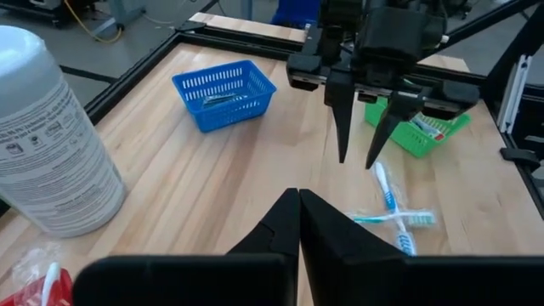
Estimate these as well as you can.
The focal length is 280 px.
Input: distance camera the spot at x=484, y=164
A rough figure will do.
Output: 19 inches
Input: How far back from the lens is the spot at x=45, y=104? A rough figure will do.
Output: 9 inches
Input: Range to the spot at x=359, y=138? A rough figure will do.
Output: 19 inches
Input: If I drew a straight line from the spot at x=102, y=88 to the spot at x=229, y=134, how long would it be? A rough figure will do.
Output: 72 inches
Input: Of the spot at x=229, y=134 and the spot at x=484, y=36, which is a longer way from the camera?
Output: the spot at x=484, y=36
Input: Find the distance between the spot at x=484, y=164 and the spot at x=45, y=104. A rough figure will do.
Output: 24 inches
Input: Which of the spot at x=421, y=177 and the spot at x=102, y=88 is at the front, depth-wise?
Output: the spot at x=421, y=177
